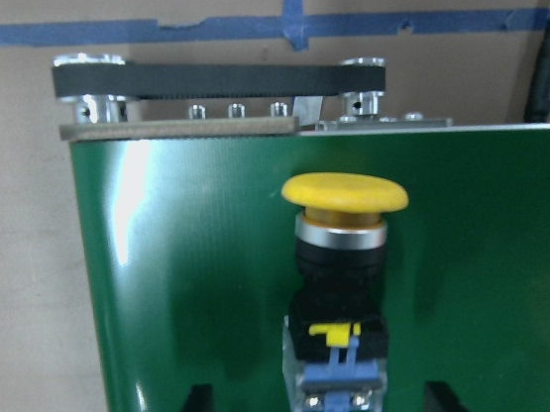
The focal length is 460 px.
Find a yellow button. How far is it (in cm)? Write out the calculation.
Pixel: (329, 191)
Edge pixels: (284, 186), (407, 199)
Apparent size = √((407 - 284)² + (199 - 186)²) = 124 px
Actual size ≈ 4.0 cm
Depth = focal length × actual size / apparent size = 460 × 4.0 / 124 = 14.8 cm
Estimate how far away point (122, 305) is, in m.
0.17
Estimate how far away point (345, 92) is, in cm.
18.1
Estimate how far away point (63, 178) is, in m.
0.22
